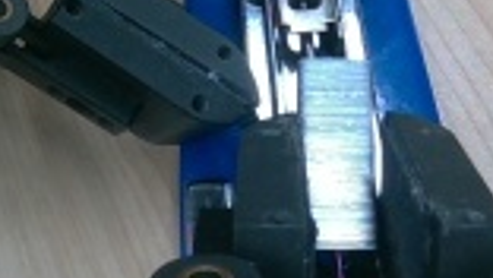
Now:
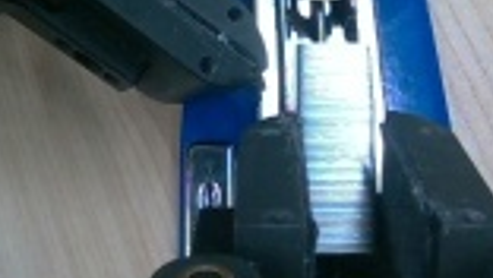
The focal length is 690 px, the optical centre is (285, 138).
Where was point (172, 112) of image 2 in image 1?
[168, 153]
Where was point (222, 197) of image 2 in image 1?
hidden
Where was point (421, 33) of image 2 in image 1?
[412, 60]
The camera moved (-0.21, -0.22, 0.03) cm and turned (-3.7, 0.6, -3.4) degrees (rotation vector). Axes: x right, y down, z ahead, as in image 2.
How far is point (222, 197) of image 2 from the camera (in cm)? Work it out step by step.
Same point in image 1: hidden, so can't triangulate
Depth ≈ 12.3 cm
